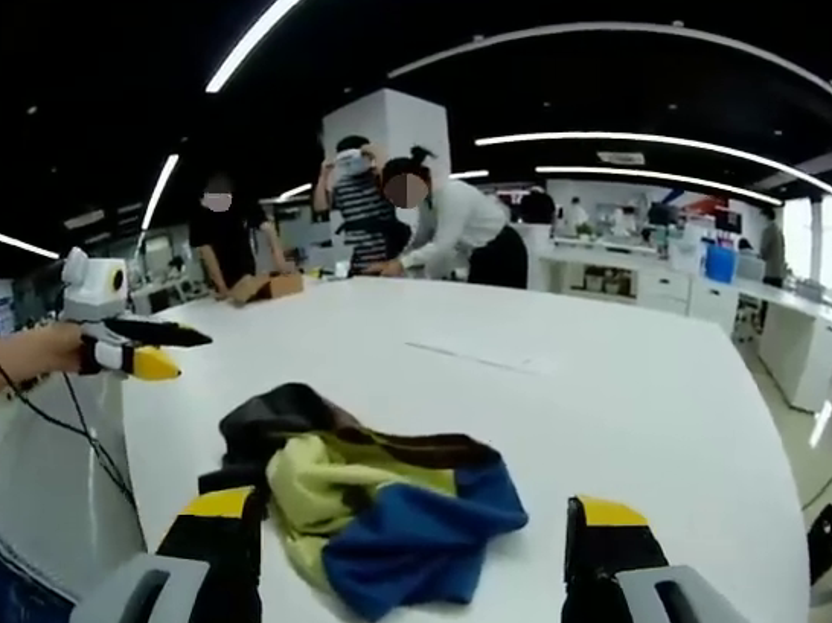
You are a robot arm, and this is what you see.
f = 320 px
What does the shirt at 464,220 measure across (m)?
About 0.310 m

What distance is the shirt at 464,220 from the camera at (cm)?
About 140.3 cm

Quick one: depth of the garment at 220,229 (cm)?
About 133.2 cm

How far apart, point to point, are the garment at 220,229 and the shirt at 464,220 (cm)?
About 119.3 cm

